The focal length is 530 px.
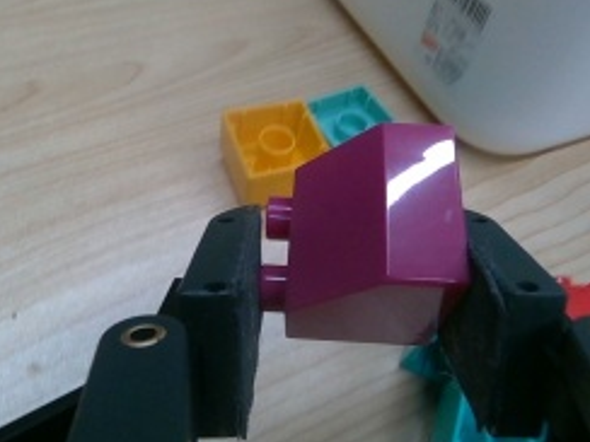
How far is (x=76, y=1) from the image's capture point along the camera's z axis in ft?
0.797

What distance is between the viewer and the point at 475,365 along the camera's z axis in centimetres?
8.1

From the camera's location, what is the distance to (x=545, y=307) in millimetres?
72

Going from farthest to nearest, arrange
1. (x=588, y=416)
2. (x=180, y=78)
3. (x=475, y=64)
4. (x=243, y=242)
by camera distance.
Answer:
1. (x=180, y=78)
2. (x=475, y=64)
3. (x=243, y=242)
4. (x=588, y=416)

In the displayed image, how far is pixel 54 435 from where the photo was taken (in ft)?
0.212

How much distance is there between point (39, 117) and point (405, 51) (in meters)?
0.150

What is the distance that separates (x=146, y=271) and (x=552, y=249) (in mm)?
153

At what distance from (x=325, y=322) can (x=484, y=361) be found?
2.8 cm

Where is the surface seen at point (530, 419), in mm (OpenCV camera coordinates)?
(35, 29, 77)

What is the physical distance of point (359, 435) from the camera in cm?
15.3

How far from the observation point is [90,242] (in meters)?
0.175

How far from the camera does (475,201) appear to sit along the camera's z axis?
212 mm

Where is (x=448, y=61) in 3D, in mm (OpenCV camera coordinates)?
(59, -61, 201)

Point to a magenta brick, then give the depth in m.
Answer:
[376, 230], 0.087 m

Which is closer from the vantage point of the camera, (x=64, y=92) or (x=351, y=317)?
(x=351, y=317)

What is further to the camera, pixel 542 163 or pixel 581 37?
pixel 542 163

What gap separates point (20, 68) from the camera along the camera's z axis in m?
0.214
